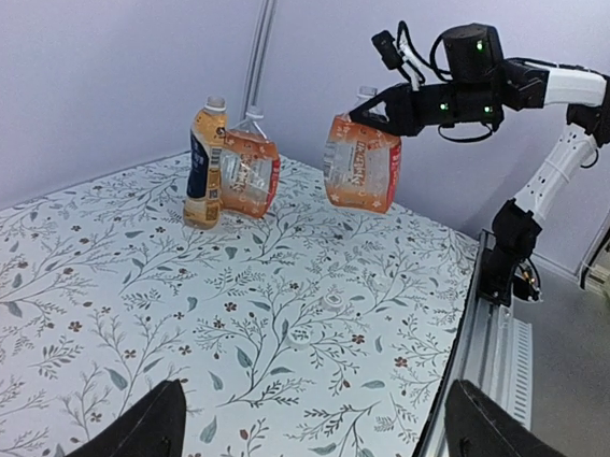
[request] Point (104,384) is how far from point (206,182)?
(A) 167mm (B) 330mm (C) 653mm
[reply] B
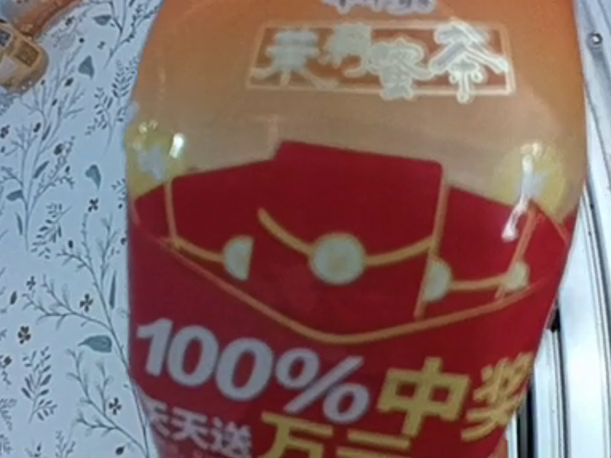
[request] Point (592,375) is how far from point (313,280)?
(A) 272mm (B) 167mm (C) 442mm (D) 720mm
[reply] A
